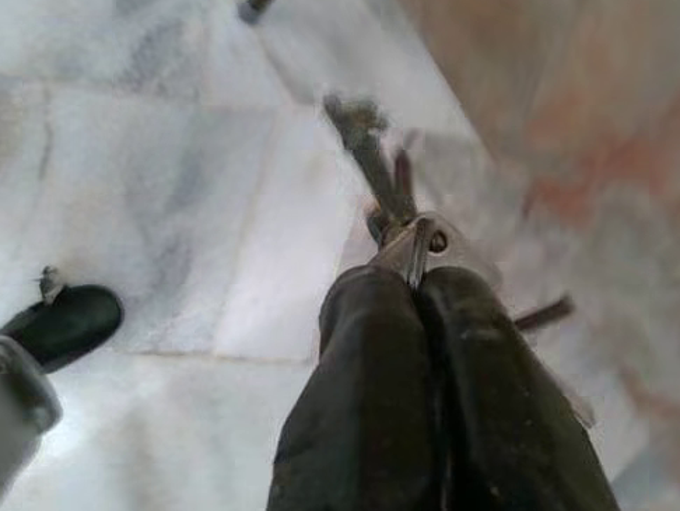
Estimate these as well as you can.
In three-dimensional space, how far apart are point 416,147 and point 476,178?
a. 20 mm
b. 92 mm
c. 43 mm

b

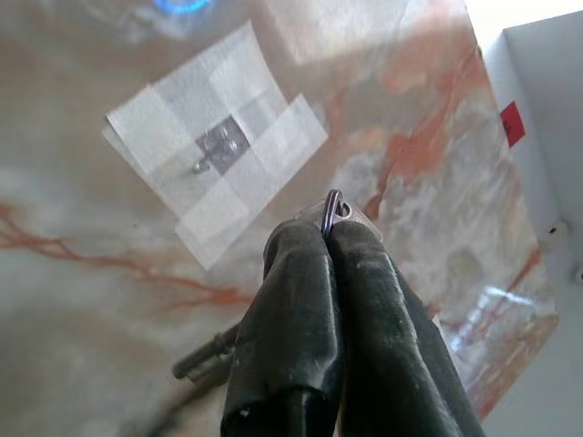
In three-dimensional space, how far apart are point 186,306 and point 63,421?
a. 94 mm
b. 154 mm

a

